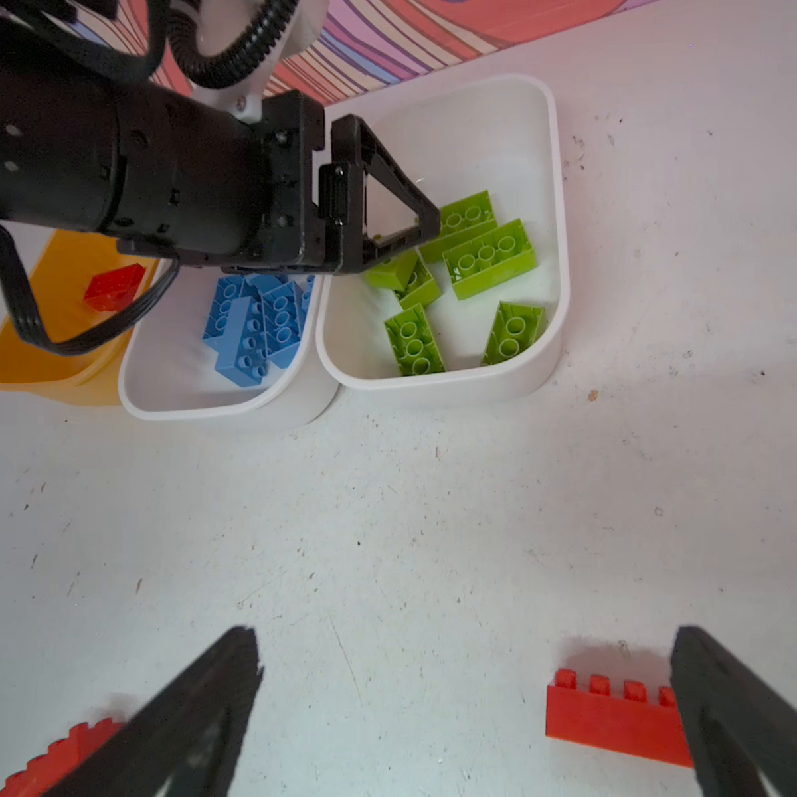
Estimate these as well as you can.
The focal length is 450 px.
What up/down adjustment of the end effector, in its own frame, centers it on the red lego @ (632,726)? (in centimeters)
12.2 down
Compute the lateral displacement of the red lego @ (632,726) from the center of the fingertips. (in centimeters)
7.7 to the right
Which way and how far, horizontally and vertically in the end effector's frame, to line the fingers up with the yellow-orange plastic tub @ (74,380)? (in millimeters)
294 to the left, 59 down
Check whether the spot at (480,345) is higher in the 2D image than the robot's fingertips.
yes
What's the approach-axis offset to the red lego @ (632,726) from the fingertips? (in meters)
0.052
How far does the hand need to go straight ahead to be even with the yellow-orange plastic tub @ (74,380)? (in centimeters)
25.6
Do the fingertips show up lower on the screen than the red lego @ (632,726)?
no
